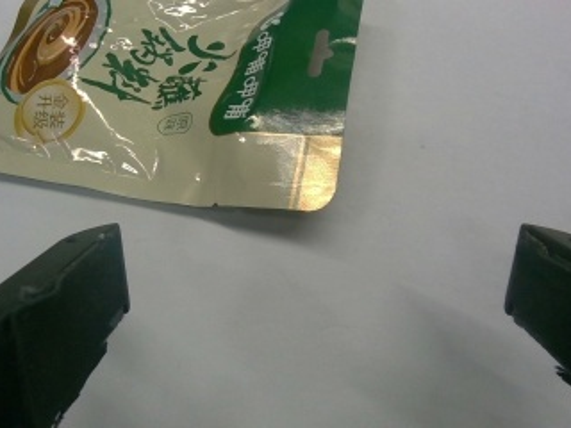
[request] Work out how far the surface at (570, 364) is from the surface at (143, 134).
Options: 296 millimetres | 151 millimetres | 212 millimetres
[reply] 151 millimetres
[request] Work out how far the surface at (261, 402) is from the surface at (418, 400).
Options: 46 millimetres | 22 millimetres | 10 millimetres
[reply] 46 millimetres
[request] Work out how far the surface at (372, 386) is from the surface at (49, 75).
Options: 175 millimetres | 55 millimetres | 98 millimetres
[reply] 175 millimetres
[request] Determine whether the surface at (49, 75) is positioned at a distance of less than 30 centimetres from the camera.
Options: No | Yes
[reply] Yes
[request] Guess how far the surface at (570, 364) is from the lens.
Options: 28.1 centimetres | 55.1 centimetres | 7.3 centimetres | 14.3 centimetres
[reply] 7.3 centimetres
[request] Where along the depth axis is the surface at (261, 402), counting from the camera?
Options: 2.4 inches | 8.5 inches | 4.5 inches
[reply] 4.5 inches
